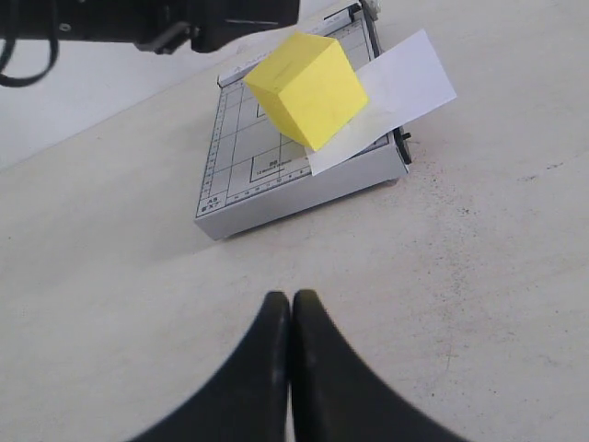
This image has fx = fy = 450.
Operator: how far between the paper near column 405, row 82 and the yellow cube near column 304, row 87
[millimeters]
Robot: It comes to 82 millimeters.
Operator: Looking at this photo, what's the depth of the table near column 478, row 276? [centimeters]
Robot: 27.1 centimeters from the camera.
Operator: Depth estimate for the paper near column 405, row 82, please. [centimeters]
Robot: Around 35.2 centimeters.
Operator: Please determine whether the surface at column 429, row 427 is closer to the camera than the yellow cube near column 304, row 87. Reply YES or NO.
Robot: YES
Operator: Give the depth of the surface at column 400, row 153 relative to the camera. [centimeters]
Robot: 33.0 centimeters.
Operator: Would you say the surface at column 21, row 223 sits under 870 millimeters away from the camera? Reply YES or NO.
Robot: YES
